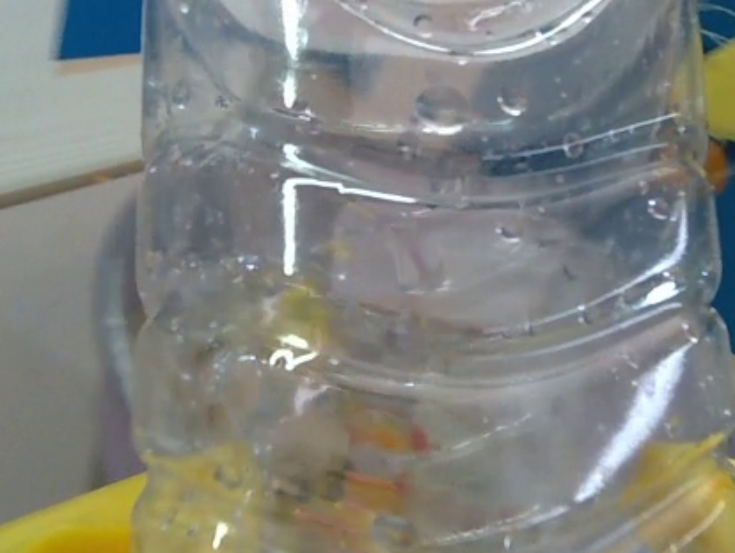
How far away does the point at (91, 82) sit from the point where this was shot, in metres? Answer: About 0.655 m.
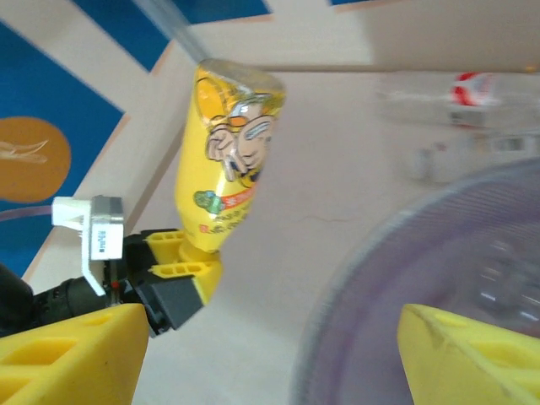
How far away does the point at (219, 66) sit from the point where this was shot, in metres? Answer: About 0.227 m.
